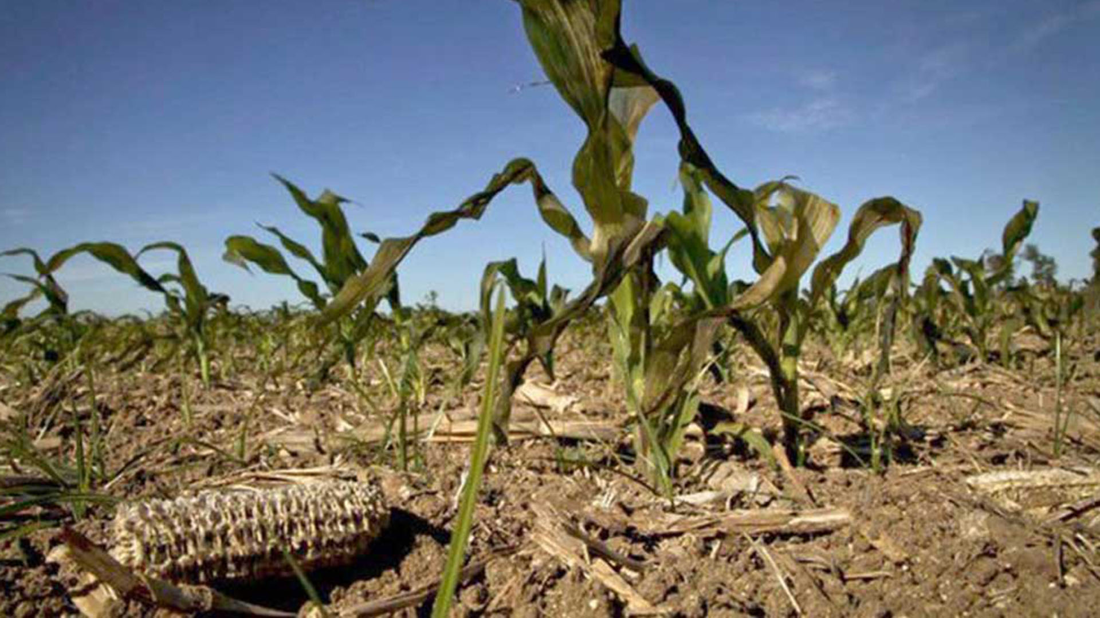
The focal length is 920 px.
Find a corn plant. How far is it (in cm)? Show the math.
Location: (796, 254)
Endpoints: (784, 443), (831, 204)
Span in pixels = √((831 - 784)² + (443 - 204)²) = 244 px
Physical span ≈ 18.8 cm
Distance from the camera = focal length · physical span / span in pixels = 920 · 18.8 / 244 = 70.9 cm
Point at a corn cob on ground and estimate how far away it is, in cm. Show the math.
Location: (247, 530)
Endpoints: (113, 546), (388, 517)
Span in pixels = √((388 - 113)² + (546 - 517)²) = 277 px
Physical span ≈ 15.9 cm
Distance from the camera = focal length · physical span / span in pixels = 920 · 15.9 / 277 = 52.8 cm
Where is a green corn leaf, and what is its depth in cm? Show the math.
Location: (443, 222)
Endpoints: (322, 313), (547, 189)
Span in pixels = √((547 - 322)² + (313 - 189)²) = 257 px
Physical span ≈ 19.3 cm
Distance from the camera = focal length · physical span / span in pixels = 920 · 19.3 / 257 = 69.1 cm
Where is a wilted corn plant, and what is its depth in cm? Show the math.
Location: (327, 267)
Endpoints: (276, 175), (369, 333)
Span in pixels = √((369 - 276)² + (333 - 175)²) = 183 px
Physical span ≈ 22.8 cm
Distance from the camera = focal length · physical span / span in pixels = 920 · 22.8 / 183 = 114.6 cm
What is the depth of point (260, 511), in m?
0.539
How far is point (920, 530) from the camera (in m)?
0.606
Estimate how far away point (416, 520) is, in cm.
61.6
